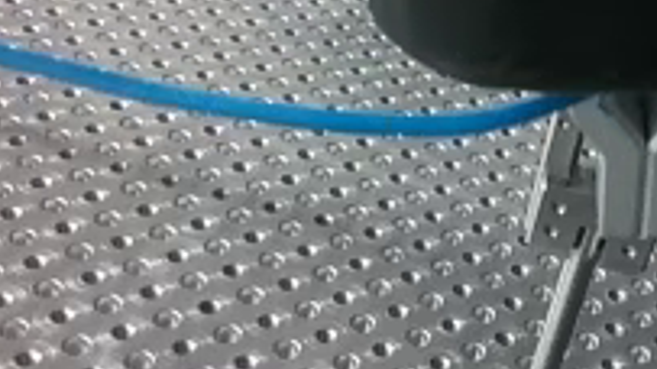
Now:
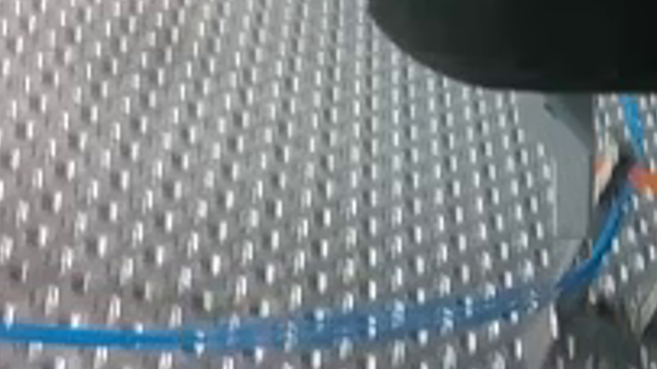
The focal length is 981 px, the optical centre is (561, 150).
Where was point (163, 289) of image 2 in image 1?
[288, 209]
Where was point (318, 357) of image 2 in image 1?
[415, 281]
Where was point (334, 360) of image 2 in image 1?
[430, 286]
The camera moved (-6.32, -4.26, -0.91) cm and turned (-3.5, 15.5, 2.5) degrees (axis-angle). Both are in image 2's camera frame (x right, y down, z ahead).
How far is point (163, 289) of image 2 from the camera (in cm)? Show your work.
Match in image 1: (288, 209)
Lens distortion: small
Corrected for the turn = (288, 209) rotated by (3.5, -15.5, -2.5) degrees = (-27, 172)
Shift in x = -27 - 163 = -190 px
Pixels from centre = -27 - 561 = -588 px
Depth = (focal length × move right - pixels from centre × move ahead) / shift = (981 × (-6.32) - (-588) × (-0.91)) / (-190) = (-6199.92 - 535.08) / (-190) = -6735 / (-190) = 35.4 cm
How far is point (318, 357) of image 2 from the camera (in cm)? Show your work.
Match in image 1: (415, 281)
Lens distortion: small
Corrected for the turn = (415, 281) rotated by (3.5, -15.5, -2.5) degrees = (132, 241)
Shift in x = 132 - 318 = -186 px
Pixels from centre = 132 - 561 = -429 px
Depth = (focal length × move right - pixels from centre × move ahead) / shift = (981 × (-6.32) - (-429) × (-0.91)) / (-186) = (-6199.92 - 390.39) / (-186) = -6590.31 / (-186) = 35.4 cm
